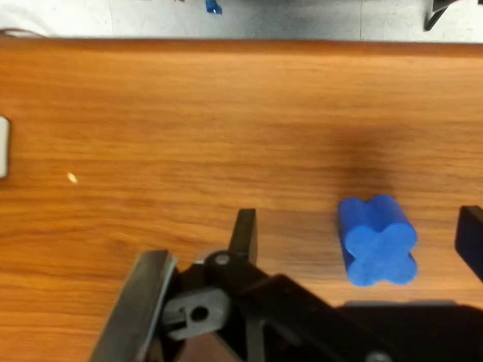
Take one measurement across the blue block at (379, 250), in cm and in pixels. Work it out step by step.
Actual size ≈ 4.9 cm
Edge pixels: (375, 196), (382, 280)
Apparent size = √((382 − 375)² + (280 − 196)²) = 84 px
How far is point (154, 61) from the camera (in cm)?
21.1
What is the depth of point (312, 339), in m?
0.076
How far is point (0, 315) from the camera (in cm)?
26.8
